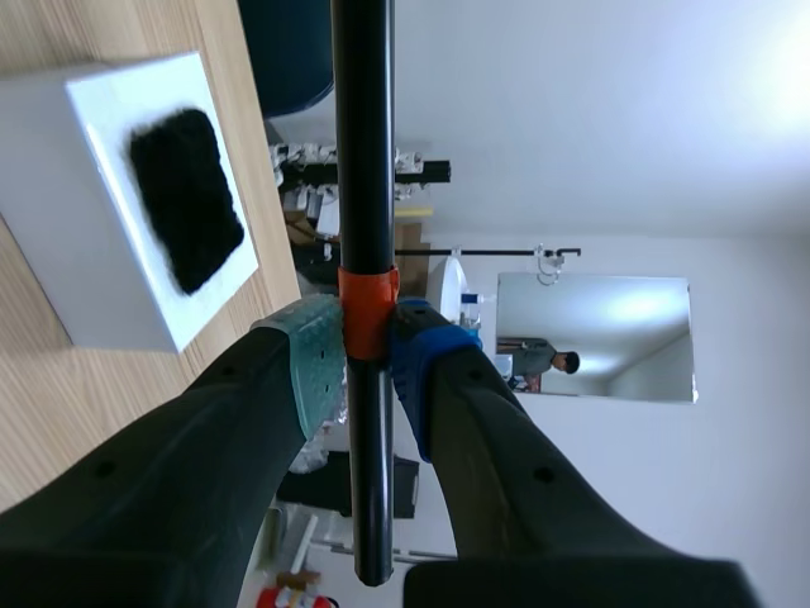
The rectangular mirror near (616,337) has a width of 58.4 cm.
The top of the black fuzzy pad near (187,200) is 8.7 cm above the table.
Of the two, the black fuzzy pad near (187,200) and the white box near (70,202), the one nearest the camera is the white box.
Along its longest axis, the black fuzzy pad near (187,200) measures 9.3 cm.
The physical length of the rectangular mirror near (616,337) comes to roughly 92.1 cm.
